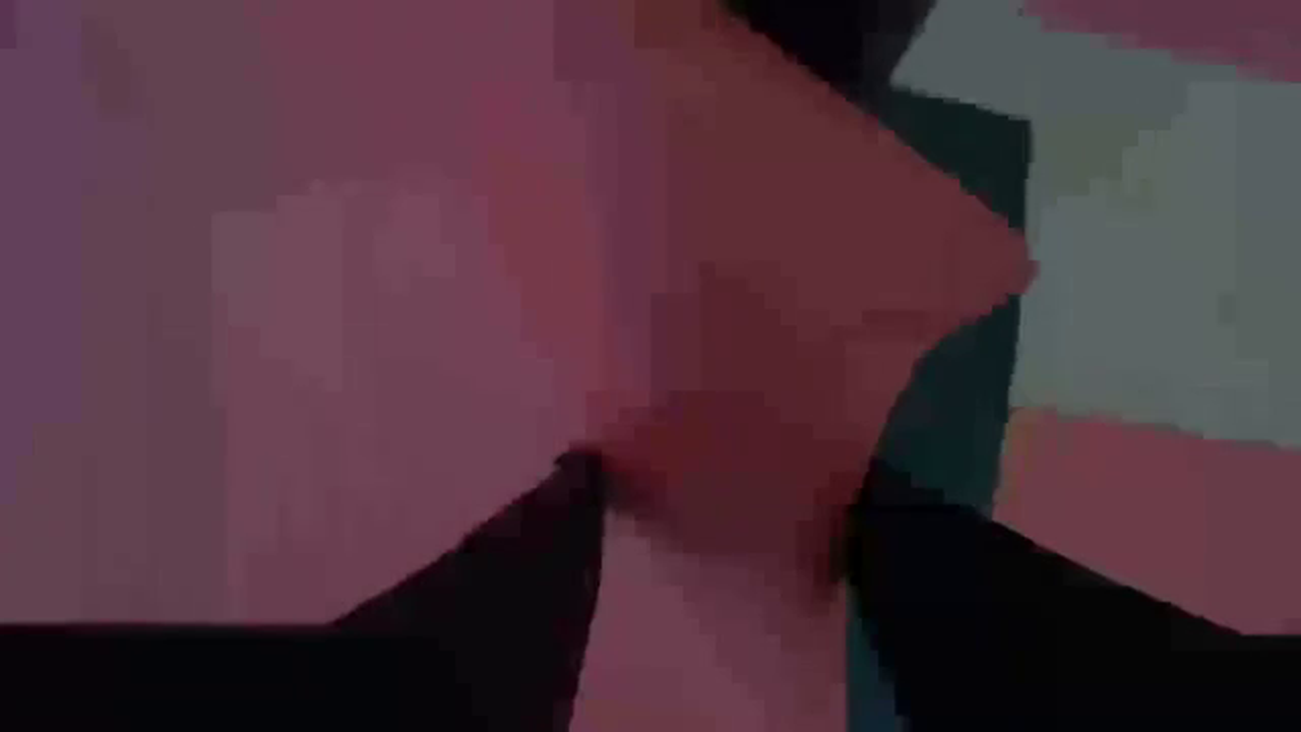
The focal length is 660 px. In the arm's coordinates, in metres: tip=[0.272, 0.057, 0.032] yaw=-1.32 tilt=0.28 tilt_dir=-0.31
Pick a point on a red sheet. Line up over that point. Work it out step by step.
Red sheet: pixel (732, 478)
Going straight down, the gripper lands at: (716, 486)
Offset right in the picture: about 0.003 m
Offset up in the picture: about 0.001 m
Picture right, in the arm's axes = (cos(yaw), sin(yaw)) = (cos(-1.32), sin(-1.32)) = (0.248, -0.969)
Picture up, in the arm's axes = (-sin(yaw), cos(yaw)) = (0.969, 0.248)
Move = offset right * picture right + offset up * picture up = 0.003 * (0.248, -0.969) + 0.001 * (0.969, 0.248) = (0.002, -0.003) m
New position = tip + move = (0.272, 0.057) + (0.002, -0.003) = (0.274, 0.054) m
Distance to move = sqrt(0.002^2 + (-0.003)^2) = 0.004 m
Lined up to begin with (within 0.02 m)? 0.004 < 0.02, so yes
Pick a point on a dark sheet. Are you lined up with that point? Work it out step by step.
Dark sheet: pixel (956, 415)
Going straight down, the gripper lands at: (716, 486)
Offset right in the picture: about 0.045 m
Offset up in the picture: about 0.010 m
Picture right, in the arm's axes = (cos(yaw), sin(yaw)) = (cos(-1.32), sin(-1.32)) = (0.248, -0.969)
Picture up, in the arm's axes = (-sin(yaw), cos(yaw)) = (0.969, 0.248)
Move = offset right * picture right + offset up * picture up = 0.045 * (0.248, -0.969) + 0.010 * (0.969, 0.248) = (0.021, -0.041) m
New position = tip + move = (0.272, 0.057) + (0.021, -0.041) = (0.293, 0.016) m
Distance to move = sqrt(0.021^2 + (-0.041)^2) = 0.046 m
Lined up (within 0.02 m)? 0.046 >= 0.02, so no
